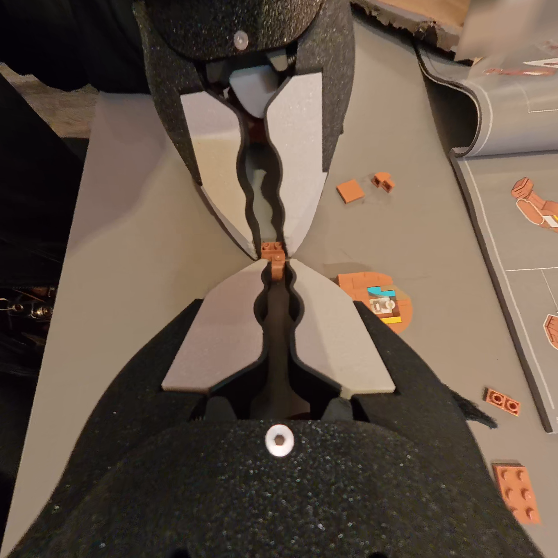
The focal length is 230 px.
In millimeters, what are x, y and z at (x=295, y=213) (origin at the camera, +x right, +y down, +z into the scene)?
(9, -37, 134)

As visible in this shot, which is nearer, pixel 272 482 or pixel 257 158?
pixel 272 482

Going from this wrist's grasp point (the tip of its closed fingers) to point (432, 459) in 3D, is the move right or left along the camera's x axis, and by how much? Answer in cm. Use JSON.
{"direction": "right", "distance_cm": 3.3}

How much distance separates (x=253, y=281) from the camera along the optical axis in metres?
0.106

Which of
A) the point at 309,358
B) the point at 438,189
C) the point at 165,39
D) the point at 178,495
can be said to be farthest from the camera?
the point at 438,189

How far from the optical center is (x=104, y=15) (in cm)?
17.4

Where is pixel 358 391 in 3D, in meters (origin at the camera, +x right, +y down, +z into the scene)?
(0.022, 0.030, 0.064)

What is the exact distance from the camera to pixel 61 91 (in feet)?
4.416

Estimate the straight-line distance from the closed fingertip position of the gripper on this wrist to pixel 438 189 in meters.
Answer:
0.142

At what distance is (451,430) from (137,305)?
174 millimetres

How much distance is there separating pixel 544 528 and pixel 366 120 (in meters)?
0.283

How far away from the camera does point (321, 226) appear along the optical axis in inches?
6.85

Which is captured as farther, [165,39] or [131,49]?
[131,49]

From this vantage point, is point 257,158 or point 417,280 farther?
point 257,158

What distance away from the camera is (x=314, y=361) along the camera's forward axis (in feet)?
0.232

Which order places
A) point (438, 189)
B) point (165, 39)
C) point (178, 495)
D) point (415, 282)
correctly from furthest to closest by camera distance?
point (438, 189), point (415, 282), point (165, 39), point (178, 495)

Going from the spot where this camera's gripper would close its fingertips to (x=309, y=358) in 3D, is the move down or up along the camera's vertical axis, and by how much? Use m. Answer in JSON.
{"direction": "down", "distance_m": 0.034}

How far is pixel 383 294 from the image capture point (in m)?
0.141

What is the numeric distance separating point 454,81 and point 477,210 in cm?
10.5

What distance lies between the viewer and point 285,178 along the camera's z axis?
125 millimetres

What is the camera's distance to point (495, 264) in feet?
0.516

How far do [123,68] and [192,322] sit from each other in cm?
24.9

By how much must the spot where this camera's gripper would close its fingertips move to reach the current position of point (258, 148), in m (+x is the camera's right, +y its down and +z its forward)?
(-0.017, -0.100, 0.052)

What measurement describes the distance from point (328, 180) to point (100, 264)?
0.183 m

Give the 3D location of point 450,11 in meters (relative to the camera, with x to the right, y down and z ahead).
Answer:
(0.171, -0.267, 0.234)

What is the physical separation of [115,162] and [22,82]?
206.4 centimetres

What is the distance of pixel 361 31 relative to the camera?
0.235 m
